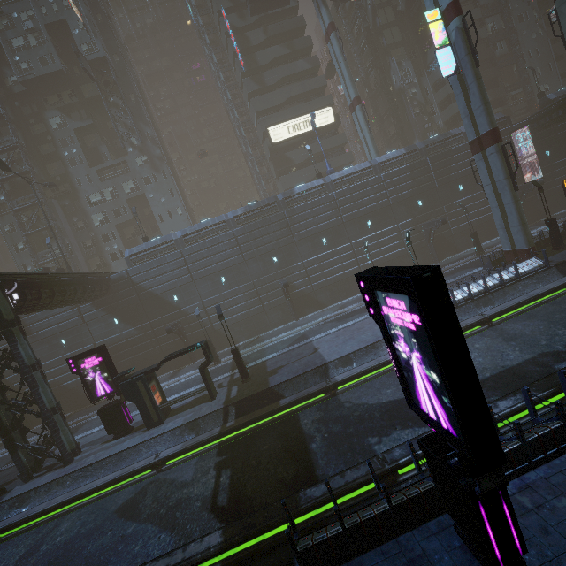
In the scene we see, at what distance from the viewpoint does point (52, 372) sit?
2964 centimetres

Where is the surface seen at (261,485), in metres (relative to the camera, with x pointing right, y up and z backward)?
(-0.86, -8.09, -11.27)

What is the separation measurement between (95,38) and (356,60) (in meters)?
40.2

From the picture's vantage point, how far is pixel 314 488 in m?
9.27

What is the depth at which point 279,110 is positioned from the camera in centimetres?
4369

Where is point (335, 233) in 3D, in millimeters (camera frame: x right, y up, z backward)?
(6026, 5620, -32406)

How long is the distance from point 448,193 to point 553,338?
25238 mm

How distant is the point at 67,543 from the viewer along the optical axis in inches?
484

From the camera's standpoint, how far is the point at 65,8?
126 ft

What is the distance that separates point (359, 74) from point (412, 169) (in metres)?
31.8

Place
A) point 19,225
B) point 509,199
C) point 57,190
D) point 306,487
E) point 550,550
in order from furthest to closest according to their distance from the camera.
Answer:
point 57,190
point 19,225
point 509,199
point 306,487
point 550,550

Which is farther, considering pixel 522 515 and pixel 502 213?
pixel 502 213

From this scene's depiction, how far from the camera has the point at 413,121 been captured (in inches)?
1736

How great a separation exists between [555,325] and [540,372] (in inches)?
177

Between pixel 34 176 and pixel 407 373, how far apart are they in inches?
2084

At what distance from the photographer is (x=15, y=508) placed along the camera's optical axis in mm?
15797

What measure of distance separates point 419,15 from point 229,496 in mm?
62396

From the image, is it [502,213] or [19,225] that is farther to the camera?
[19,225]

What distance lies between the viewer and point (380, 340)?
707 inches

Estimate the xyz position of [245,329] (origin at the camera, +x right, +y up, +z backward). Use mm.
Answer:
(-4223, -5217, -31797)

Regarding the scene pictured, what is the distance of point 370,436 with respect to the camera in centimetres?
1166

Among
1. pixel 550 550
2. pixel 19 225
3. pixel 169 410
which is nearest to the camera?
pixel 550 550

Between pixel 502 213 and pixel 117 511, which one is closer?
pixel 117 511
